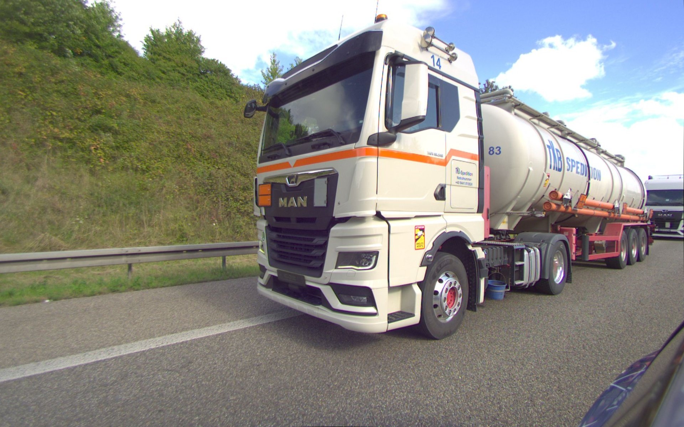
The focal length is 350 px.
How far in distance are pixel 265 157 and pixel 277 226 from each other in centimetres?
103

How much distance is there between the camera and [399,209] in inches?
142

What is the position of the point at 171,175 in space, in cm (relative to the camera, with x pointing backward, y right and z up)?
(-1390, -653, 130)

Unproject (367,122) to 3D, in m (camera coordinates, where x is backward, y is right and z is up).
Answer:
(-3.47, 0.30, 0.82)

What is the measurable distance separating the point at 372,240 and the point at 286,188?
5.27ft

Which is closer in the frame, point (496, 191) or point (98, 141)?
point (496, 191)

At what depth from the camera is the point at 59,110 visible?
13.3 metres

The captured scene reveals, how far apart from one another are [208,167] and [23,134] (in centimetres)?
609

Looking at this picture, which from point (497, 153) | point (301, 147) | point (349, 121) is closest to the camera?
point (349, 121)

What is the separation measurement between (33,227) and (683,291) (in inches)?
585

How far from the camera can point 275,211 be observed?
471 centimetres

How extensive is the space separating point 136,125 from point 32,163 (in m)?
4.79

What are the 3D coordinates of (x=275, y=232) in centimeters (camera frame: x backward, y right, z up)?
(-471, -83, -30)

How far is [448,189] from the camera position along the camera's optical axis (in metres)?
4.06

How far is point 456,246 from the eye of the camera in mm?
4952

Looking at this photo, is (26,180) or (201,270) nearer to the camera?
(201,270)

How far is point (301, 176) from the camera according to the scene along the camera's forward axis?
424cm

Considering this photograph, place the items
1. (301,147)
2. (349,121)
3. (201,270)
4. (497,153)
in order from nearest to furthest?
(349,121)
(301,147)
(497,153)
(201,270)

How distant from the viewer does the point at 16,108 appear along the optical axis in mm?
13115

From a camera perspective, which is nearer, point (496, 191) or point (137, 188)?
point (496, 191)

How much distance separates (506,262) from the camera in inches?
218

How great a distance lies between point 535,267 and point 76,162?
14.3 meters

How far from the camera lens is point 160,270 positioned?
375 inches
